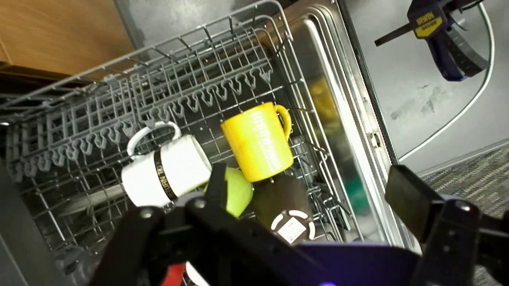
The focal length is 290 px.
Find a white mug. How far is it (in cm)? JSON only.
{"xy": [165, 173], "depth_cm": 42.4}
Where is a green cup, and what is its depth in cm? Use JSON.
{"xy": [239, 195], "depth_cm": 43.6}
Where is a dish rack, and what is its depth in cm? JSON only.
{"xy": [223, 68], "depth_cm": 37.5}
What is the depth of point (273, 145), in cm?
42.5
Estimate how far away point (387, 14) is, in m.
1.102
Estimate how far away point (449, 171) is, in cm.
119.3
